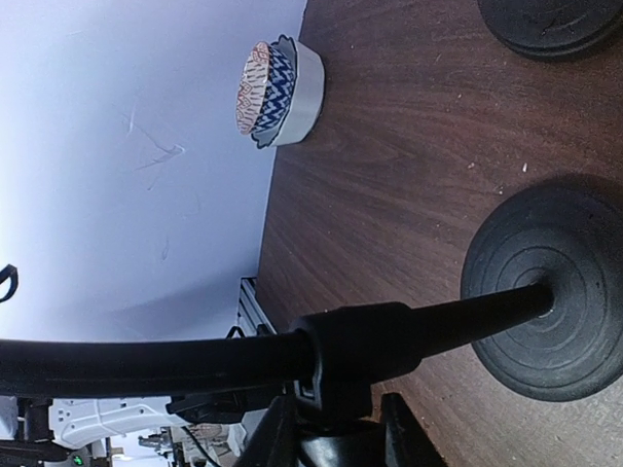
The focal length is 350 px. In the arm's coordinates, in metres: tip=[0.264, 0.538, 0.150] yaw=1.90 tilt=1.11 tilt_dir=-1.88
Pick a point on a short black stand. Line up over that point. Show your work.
Short black stand: at (547, 19)
Going straight down, the gripper lands at: (533, 344)
Gap right in the picture ≈ 0.040 m
Gap up in the picture ≈ 0.167 m
Picture right, in the arm's axes = (cos(yaw), sin(yaw)) = (cos(1.90), sin(1.90)) = (-0.323, 0.946)
Picture up, in the arm's axes = (-sin(yaw), cos(yaw)) = (-0.946, -0.323)
Move = gap right × picture right + gap up × picture up = 0.040 × (-0.323, 0.946) + 0.167 × (-0.946, -0.323) = (-0.171, -0.016) m
New position = tip + move = (0.264, 0.538) + (-0.171, -0.016) = (0.093, 0.522) m
Length of the move = √((-0.171)² + (-0.016)²) = 0.172 m
Lined up already (within 0.02 m)? 0.172 ≥ 0.02, so no
